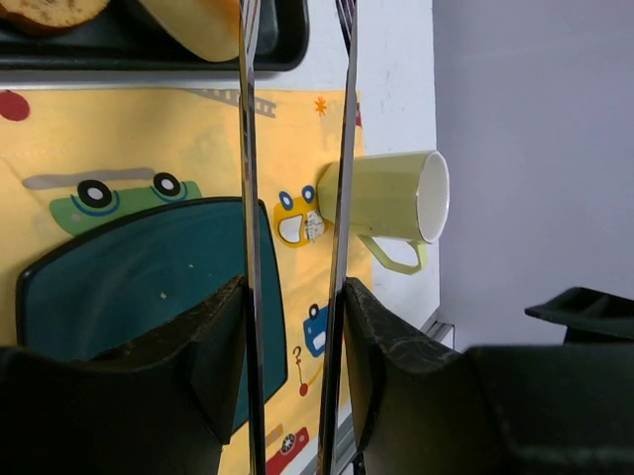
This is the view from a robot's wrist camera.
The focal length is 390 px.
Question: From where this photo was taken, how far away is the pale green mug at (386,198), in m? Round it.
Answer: The pale green mug at (386,198) sits about 0.34 metres away.

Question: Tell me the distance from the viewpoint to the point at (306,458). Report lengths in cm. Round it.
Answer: About 43 centimetres.

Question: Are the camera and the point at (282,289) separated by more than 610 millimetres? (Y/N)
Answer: N

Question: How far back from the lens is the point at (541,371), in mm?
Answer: About 33 millimetres.

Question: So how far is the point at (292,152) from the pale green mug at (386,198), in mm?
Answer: Straight line: 95 millimetres.

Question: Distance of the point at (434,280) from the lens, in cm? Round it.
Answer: Depth: 70 centimetres.

